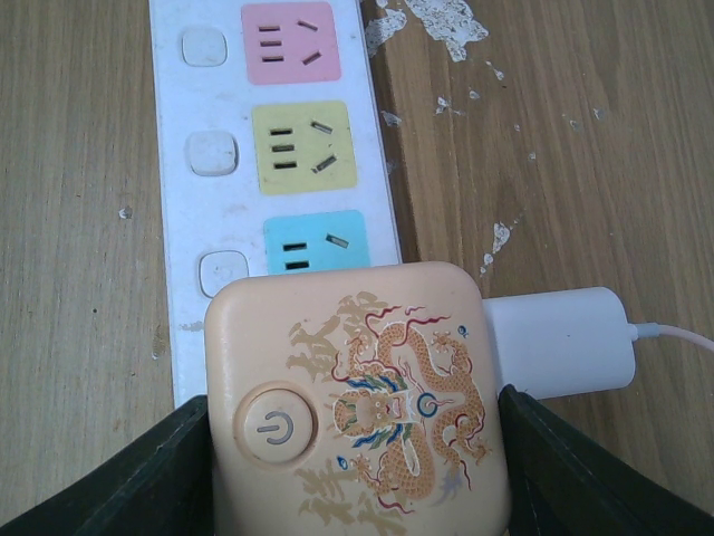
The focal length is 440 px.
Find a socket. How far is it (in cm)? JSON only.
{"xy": [328, 240], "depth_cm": 14.7}
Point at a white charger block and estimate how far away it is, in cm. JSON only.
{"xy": [559, 343], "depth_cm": 10.6}
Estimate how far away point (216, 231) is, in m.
0.143
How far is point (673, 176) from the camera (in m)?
0.207
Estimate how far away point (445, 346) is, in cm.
8.5
